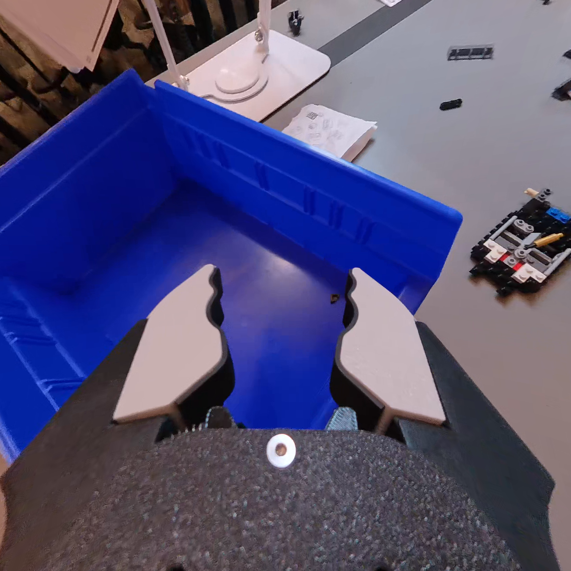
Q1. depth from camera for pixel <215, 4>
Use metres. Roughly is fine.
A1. 1.83 m

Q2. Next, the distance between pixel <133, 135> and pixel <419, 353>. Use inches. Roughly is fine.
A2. 11 in

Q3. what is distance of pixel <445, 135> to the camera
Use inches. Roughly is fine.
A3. 10 in

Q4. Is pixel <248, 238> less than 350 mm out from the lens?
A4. yes

